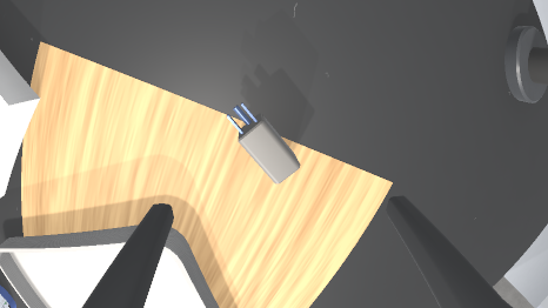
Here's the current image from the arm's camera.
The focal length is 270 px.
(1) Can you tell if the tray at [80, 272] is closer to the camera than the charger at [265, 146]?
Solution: no
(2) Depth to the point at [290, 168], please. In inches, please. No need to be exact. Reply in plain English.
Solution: The point at [290, 168] appears at a camera distance of 7 inches.
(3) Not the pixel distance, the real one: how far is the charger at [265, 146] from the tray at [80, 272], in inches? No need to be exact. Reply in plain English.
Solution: The vector from the charger at [265, 146] to the tray at [80, 272] has a length of 11 inches.
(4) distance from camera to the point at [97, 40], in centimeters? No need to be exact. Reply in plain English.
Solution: In this image, the depth of the point at [97, 40] is roughly 17 centimeters.
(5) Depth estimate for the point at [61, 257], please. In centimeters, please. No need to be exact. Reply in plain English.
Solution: In this image, the depth of the point at [61, 257] is roughly 23 centimeters.
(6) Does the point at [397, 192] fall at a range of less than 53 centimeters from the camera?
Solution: yes
